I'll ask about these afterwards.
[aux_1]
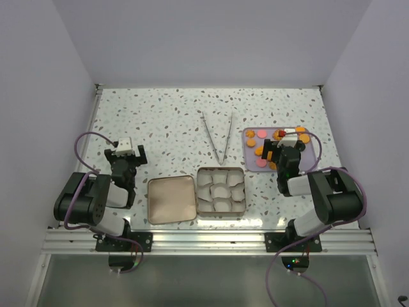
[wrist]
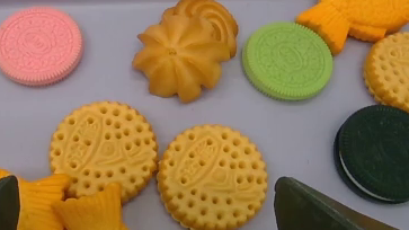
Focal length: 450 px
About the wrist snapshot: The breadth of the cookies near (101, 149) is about 4.6 centimetres.
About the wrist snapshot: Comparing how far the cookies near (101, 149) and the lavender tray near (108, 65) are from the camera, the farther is the lavender tray.
